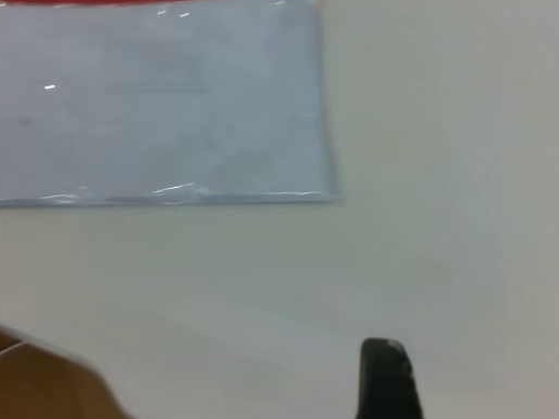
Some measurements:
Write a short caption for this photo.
Clear plastic packet on a pale surface
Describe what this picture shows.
A shiny, clear plastic packet with a strip of red at its top edge lies on a pale surface, with a brown object at the lower left and a dark gripper finger at the bottom.
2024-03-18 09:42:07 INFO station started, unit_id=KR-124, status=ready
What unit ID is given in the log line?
KR-124
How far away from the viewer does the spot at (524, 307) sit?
Approximately 21.0 inches
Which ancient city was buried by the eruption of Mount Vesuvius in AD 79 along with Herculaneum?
Pompeii was buried in that eruption.
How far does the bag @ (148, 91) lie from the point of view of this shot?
Approximately 23.4 inches
